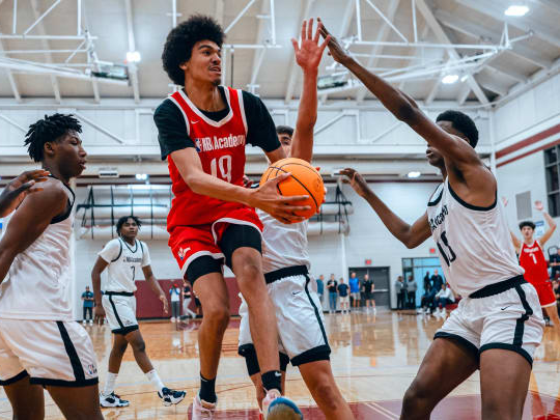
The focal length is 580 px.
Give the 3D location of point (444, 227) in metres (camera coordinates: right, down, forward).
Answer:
(1.05, 0.11, 3.74)

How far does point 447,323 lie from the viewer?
366 centimetres

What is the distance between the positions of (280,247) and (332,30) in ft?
61.8

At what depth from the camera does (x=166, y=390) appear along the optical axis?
239 inches

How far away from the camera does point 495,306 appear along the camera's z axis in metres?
3.39

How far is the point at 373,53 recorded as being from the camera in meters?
21.3

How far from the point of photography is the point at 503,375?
3066 mm

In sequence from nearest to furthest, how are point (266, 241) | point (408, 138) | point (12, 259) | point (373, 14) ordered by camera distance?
point (12, 259) < point (266, 241) < point (373, 14) < point (408, 138)

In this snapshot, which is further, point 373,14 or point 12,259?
point 373,14

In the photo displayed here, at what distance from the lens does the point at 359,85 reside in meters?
20.6

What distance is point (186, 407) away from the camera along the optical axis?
5978mm

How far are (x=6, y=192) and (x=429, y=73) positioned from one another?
19262 millimetres

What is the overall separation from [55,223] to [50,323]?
0.56 metres

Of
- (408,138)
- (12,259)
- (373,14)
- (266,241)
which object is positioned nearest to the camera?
(12,259)

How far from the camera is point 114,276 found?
7.03 meters

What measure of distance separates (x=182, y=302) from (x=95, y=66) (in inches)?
421

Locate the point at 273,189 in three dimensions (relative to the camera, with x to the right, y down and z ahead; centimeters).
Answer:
(-3, -9, 262)

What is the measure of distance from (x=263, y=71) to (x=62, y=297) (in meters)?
20.1

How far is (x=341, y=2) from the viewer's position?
20181 mm

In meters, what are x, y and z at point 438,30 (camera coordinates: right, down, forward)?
(5.56, -6.32, 20.67)

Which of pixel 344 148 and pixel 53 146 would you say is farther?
pixel 344 148

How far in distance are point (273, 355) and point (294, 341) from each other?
543 millimetres

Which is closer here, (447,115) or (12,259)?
(12,259)
